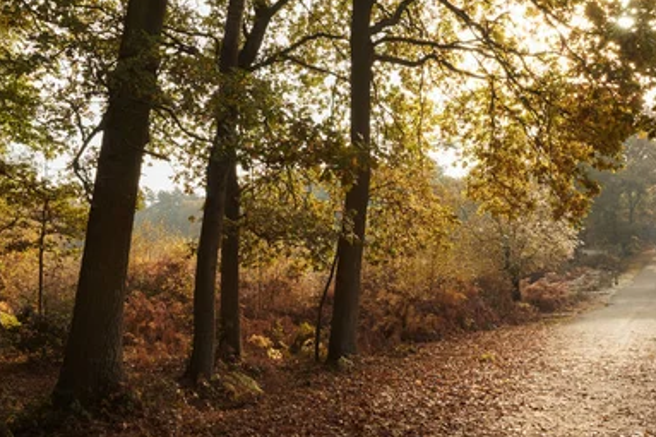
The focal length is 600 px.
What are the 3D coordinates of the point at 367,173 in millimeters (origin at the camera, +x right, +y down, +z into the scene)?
(880, -1016, 13551)

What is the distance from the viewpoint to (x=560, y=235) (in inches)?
1212

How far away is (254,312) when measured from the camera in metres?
20.3

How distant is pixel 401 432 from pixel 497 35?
9.20 m

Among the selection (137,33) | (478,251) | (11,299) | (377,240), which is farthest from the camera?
(478,251)

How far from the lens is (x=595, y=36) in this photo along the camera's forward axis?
8221 millimetres

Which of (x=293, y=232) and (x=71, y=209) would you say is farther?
(x=71, y=209)

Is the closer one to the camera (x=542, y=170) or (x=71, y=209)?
(x=542, y=170)

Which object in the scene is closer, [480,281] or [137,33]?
[137,33]

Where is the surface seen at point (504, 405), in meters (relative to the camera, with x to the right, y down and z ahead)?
(2.78, 2.93, 9.81)

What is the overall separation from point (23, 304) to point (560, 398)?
635 inches

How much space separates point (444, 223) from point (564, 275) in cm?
3393

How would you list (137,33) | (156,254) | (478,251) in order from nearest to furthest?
1. (137,33)
2. (156,254)
3. (478,251)

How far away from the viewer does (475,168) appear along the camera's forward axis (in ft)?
47.7

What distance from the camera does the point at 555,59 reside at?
37.6 ft

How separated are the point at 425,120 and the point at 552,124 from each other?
533 centimetres

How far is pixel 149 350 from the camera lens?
15.7 m

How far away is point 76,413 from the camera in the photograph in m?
7.37

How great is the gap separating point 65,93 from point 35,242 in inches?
385

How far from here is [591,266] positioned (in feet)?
178

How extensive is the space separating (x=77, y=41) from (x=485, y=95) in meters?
9.93

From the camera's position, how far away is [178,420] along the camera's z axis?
786 cm

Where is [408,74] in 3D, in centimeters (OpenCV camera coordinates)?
(218, -391, 1618)
